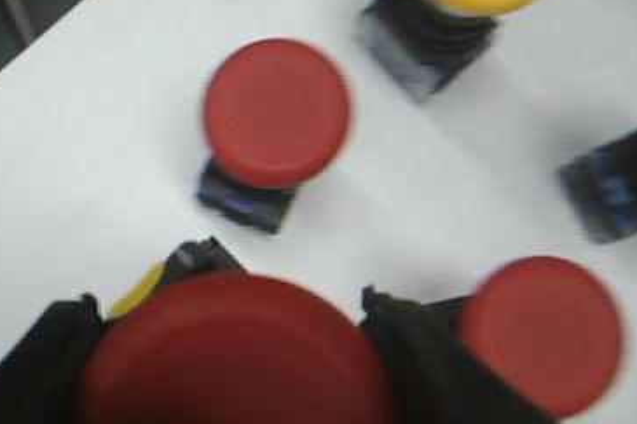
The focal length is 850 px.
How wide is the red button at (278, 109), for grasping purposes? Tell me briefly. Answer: roughly 3.6 cm
